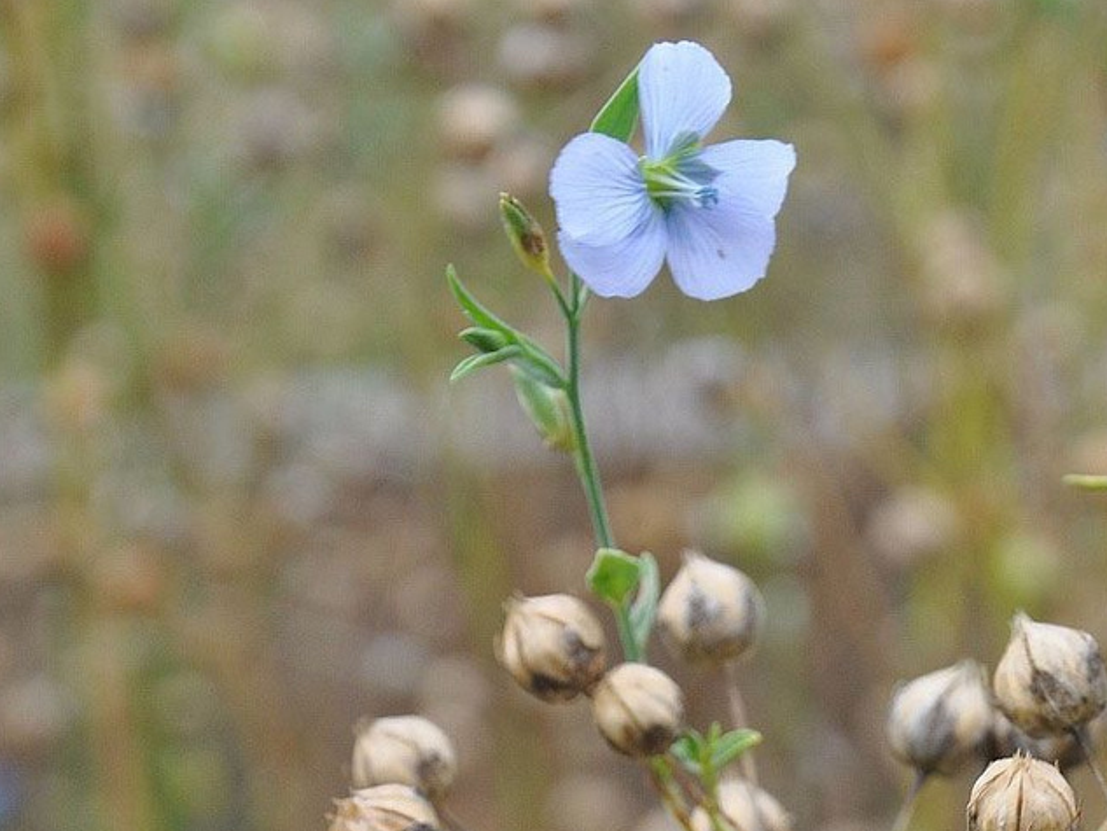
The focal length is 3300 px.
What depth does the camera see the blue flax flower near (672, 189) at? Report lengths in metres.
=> 0.230
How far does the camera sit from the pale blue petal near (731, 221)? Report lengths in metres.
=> 0.229
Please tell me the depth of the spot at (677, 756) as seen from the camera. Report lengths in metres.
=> 0.228
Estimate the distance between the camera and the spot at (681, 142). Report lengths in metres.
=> 0.232
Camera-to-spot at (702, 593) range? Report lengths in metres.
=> 0.242
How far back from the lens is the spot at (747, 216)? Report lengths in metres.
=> 0.228
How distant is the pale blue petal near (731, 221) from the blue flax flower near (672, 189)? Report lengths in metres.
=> 0.005
